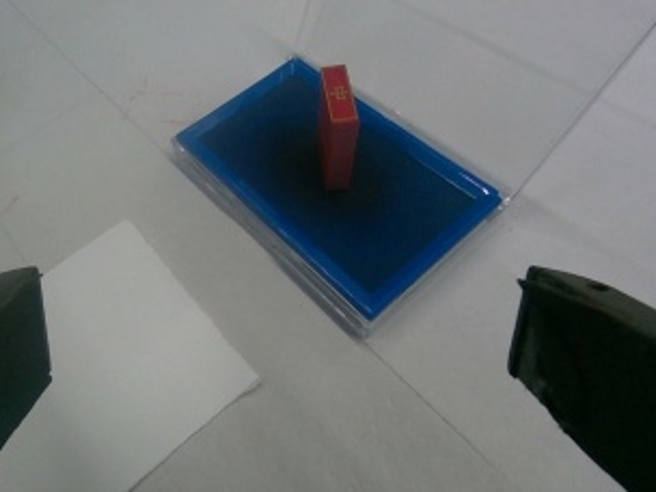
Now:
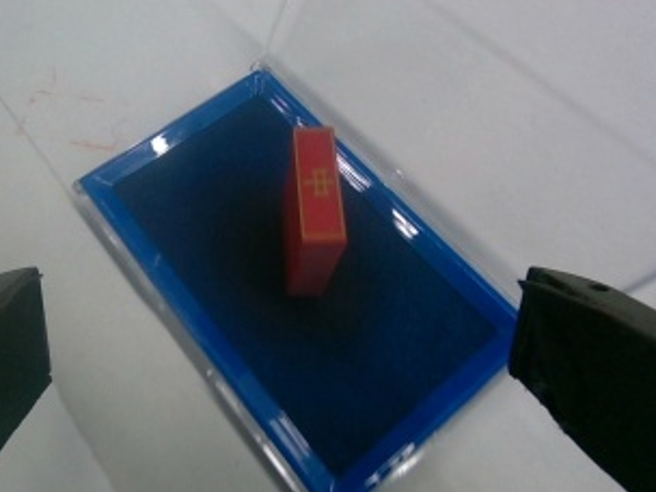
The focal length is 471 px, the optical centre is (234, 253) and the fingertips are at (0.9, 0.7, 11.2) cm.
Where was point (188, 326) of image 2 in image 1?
[260, 215]
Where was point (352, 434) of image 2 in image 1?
[379, 268]
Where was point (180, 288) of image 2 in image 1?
[251, 192]
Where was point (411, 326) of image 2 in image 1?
[414, 202]
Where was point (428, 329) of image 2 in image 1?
[426, 203]
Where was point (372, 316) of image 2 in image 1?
[386, 198]
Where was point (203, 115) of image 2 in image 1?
[257, 90]
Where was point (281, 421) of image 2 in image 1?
[328, 264]
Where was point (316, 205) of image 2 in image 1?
[338, 104]
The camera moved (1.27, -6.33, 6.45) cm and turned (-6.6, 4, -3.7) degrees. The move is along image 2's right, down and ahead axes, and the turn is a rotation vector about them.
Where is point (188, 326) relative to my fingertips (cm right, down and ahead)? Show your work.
Match in image 1: (260, 215)
Lens distortion: small
Corrected for the turn = (260, 215) rotated by (6.6, -4, 3.7) degrees = (231, 160)
Shift in y = 160 − 326 = -166 px
Pixels from centre = 160 − 253 = -93 px
Depth = (focal length × move down − pixels from centre × move ahead) / shift = (471 × (-6.33) − (-93) × 6.45) / (-166) = (-2981.43 − (-599.85)) / (-166) = -2381.58 / (-166) = 14.3 cm
Right of the camera = (x − centre x) × depth / focal length = (188 − 234) × 14.3 / 471 = -1.4 cm
Down from the camera = (y − centre y) × depth / focal length = (326 − 253) × 14.3 / 471 = 2.2 cm
Offset = (right, down, depth) − fingertips = (-1.4, 2.2, 14.3) − (0.9, 0.7, 11.2) = (-2.3, 1.5, 3.1) cm
Is that point where the fingertips would close? no
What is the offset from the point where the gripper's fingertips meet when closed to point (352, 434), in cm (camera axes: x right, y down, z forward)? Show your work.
Match in image 1: (379, 268)
Lens distortion: small
Corrected for the turn = (379, 268) rotated by (6.6, -4, 3.7) degrees = (344, 222)
Shift in y = 222 − 434 = -212 px
Pixels from centre = 222 − 253 = -31 px
Depth = (focal length × move down − pixels from centre × move ahead) / shift = (471 × (-6.33) − (-31) × 6.45) / (-212) = (-2981.43 − (-199.95)) / (-212) = -2781.48 / (-212) = 13.1 cm
Right of the camera = (x − centre x) × depth / focal length = (352 − 234) × 13.1 / 471 = 3.3 cm
Down from the camera = (y − centre y) × depth / focal length = (434 − 253) × 13.1 / 471 = 5.0 cm
Offset = (right, down, depth) − fingertips = (3.3, 5.0, 13.1) − (0.9, 0.7, 11.2) = (2.4, 4.3, 1.9) cm
Is that point where the fingertips would close? no
